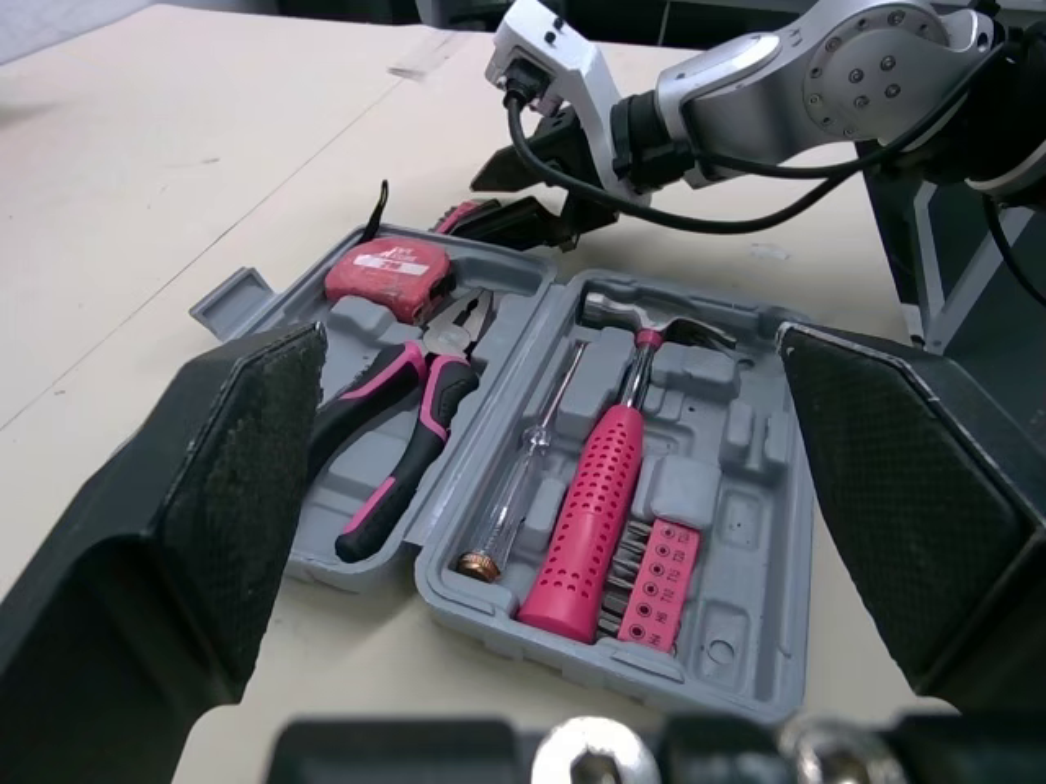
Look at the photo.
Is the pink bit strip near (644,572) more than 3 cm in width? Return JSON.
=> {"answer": false}
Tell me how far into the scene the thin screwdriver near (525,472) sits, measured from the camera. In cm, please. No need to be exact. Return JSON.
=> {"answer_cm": 24}
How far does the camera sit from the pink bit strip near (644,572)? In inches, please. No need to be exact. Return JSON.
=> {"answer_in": 8}
